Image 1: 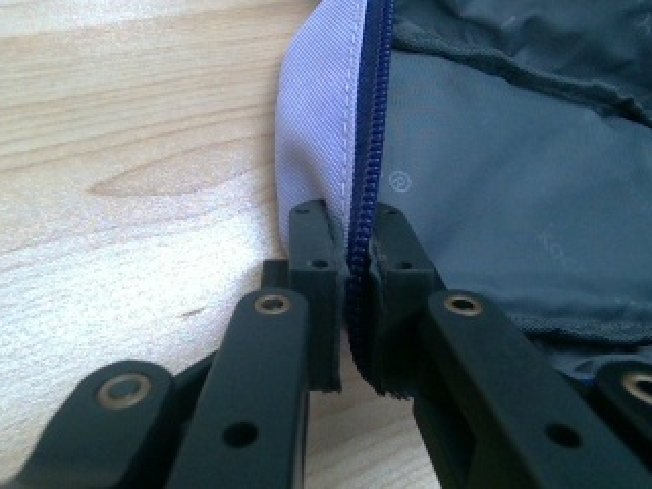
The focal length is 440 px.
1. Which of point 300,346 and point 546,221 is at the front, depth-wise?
point 300,346
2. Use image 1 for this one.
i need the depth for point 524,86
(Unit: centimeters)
16.2 centimetres
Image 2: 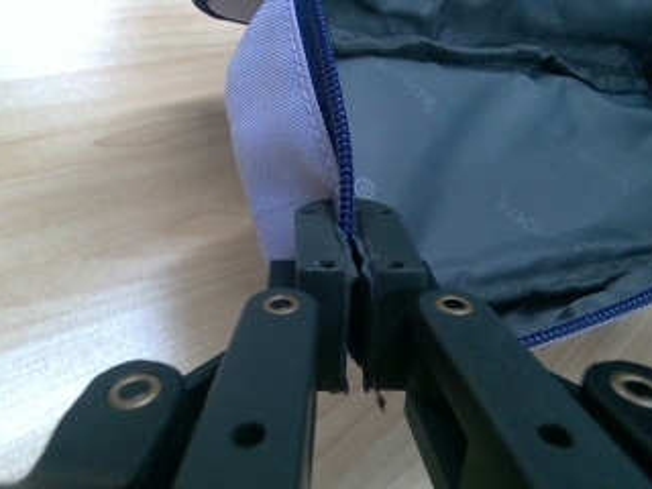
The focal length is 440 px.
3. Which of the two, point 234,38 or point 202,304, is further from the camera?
point 234,38
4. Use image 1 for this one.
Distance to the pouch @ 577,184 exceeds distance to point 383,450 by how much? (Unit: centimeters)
4.1 centimetres
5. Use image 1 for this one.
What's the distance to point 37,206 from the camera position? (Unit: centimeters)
9.9 centimetres
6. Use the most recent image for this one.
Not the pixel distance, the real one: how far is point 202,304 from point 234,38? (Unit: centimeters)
18.3 centimetres
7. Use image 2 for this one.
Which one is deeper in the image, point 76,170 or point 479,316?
point 76,170
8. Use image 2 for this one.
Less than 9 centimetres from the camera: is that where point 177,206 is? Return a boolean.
false
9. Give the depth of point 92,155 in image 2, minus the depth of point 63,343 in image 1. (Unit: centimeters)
10.6 centimetres
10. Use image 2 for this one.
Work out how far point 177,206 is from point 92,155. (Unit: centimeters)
4.5 centimetres
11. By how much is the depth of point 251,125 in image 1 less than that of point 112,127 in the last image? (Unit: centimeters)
8.5 centimetres
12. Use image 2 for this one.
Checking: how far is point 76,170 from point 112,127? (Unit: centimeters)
3.1 centimetres
